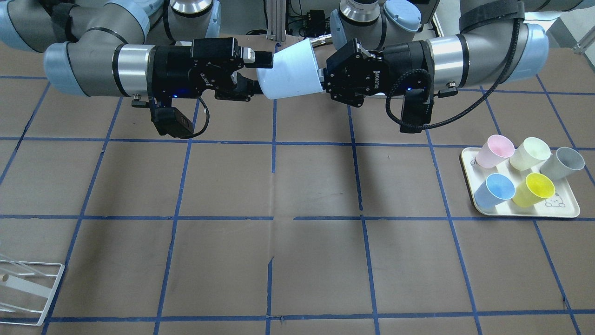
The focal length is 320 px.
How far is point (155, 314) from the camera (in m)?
0.72
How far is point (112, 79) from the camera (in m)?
0.46
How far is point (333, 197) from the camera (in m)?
0.89
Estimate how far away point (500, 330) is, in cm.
74.3
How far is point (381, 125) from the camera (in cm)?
102.6
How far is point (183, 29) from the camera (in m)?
0.92
